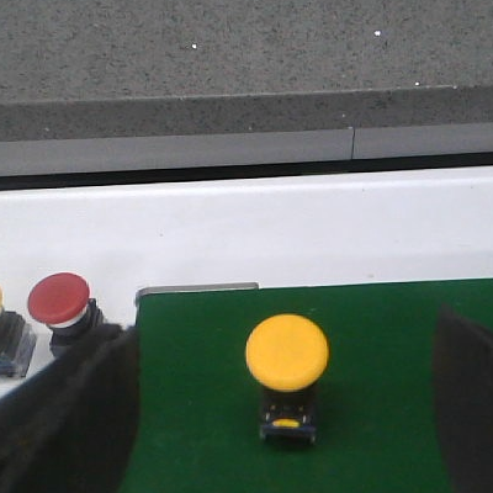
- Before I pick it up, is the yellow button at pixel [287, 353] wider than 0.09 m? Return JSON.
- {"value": false}
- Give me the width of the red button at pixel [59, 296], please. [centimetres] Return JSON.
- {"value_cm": 3.7}
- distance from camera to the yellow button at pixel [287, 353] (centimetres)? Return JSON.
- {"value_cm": 29.0}
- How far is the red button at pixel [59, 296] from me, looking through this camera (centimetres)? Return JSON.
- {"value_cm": 38.5}
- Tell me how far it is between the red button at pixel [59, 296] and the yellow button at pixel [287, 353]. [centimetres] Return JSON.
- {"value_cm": 17.3}
